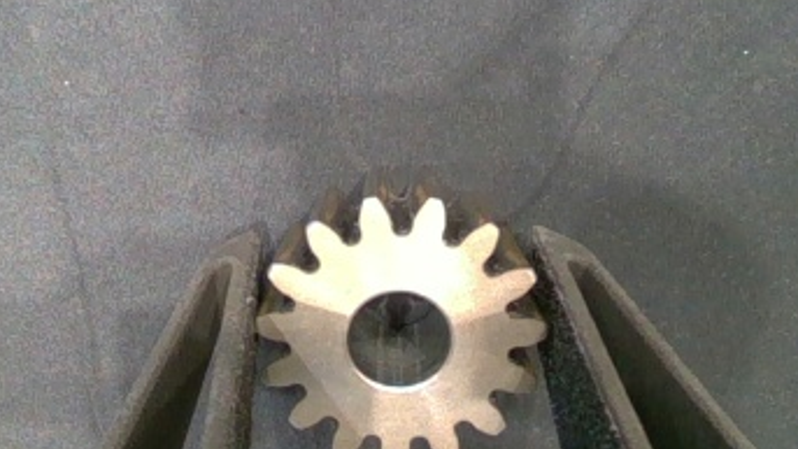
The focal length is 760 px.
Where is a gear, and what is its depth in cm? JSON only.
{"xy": [401, 329], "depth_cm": 12.1}
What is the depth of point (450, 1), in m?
0.116
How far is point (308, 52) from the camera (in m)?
0.121
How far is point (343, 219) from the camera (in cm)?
12.4
